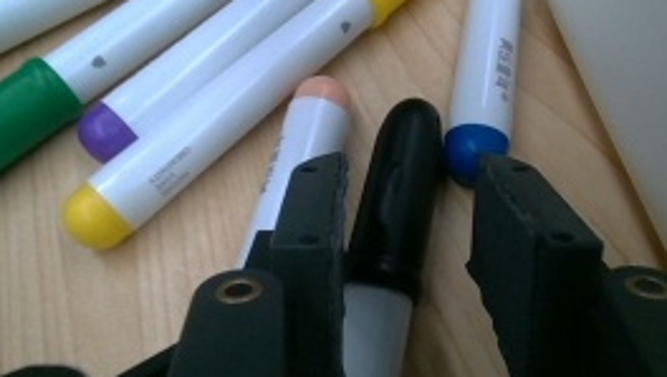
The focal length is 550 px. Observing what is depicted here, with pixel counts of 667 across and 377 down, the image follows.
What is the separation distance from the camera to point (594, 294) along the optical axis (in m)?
0.068

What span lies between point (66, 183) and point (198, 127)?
0.038 metres

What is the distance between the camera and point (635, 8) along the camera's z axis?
0.105 m

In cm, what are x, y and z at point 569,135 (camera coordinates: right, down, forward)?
(6.0, -1.4, 13.6)

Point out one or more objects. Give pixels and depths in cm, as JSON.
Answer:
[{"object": "peach-capped marker", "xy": [309, 110], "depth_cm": 12.5}, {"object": "purple marker", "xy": [258, 1], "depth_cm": 14.1}, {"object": "black-capped marker", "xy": [392, 196], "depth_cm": 9.5}, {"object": "green marker", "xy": [69, 72], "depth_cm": 13.4}, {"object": "yellow marker", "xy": [271, 67], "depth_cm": 13.2}, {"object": "dark blue marker", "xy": [491, 18], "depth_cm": 13.7}]

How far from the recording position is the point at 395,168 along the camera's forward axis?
0.322 feet

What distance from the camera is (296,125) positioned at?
0.124 m

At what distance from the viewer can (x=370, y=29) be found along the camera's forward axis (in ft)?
0.504

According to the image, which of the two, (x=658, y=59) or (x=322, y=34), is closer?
(x=658, y=59)

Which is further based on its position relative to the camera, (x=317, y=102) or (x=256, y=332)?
(x=317, y=102)

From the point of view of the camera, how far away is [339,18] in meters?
0.138

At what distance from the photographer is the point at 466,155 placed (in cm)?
11.5

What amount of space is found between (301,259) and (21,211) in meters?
0.095

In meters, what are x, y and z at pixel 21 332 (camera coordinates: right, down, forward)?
(-0.066, 0.030, 0.121)

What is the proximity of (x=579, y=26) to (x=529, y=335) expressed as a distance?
8.7cm

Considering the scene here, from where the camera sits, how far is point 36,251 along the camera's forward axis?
0.129m

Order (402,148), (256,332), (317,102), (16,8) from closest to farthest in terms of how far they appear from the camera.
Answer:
(256,332) → (402,148) → (317,102) → (16,8)

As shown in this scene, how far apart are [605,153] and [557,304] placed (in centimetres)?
7.9
